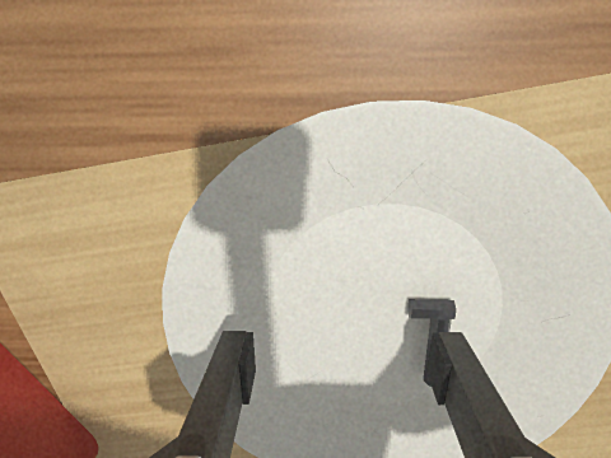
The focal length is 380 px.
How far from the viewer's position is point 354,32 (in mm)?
131

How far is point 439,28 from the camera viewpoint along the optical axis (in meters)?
0.128

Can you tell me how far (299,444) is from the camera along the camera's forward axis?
0.183 meters

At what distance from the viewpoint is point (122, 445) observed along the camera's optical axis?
21.3cm

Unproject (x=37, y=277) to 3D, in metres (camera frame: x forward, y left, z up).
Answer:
(0.176, 0.120, -0.022)

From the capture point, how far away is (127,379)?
0.640 feet

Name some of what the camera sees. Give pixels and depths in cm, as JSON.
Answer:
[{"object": "plate", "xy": [382, 241], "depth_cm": 15.3}, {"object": "hex key", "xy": [438, 317], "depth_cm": 15.5}]

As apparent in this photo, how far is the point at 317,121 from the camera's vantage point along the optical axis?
123 mm

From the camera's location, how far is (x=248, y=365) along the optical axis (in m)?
0.134

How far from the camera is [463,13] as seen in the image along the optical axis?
4.95 inches

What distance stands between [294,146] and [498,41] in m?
0.078

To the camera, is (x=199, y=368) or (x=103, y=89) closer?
(x=103, y=89)

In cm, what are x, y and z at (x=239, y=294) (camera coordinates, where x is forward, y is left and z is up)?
(16.2, 2.7, -2.7)

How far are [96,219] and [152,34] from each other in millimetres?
77

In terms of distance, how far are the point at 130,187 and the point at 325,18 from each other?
0.098 meters

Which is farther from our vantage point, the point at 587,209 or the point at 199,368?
the point at 199,368

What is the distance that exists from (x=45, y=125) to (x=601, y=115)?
0.677 ft
